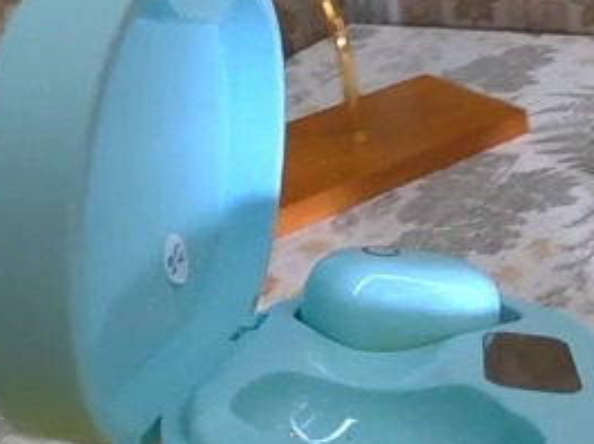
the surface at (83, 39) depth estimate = 6 cm.
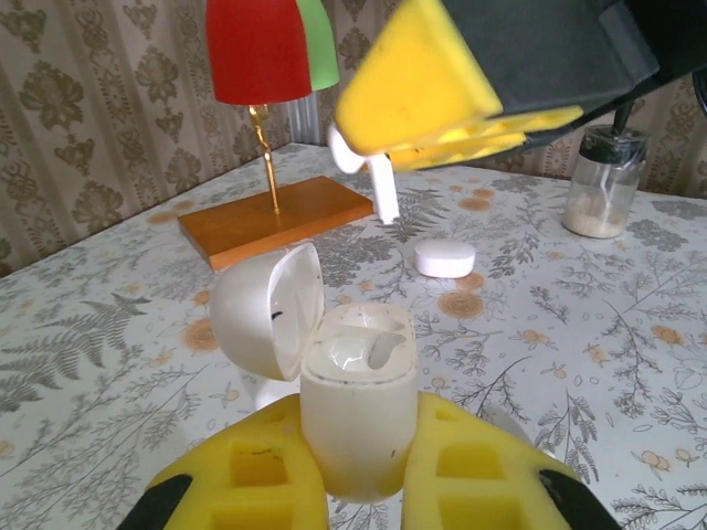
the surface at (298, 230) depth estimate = 49 cm.
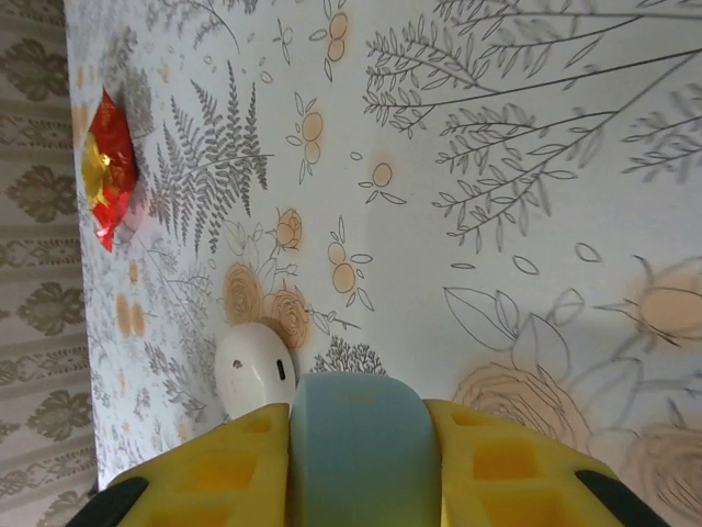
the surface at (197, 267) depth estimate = 26 cm.
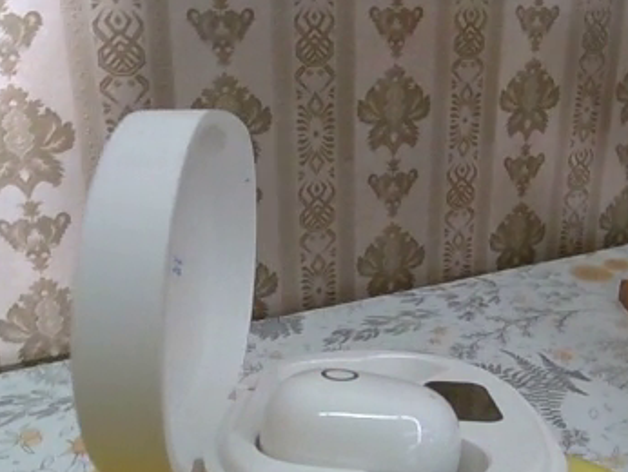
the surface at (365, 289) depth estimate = 63 cm.
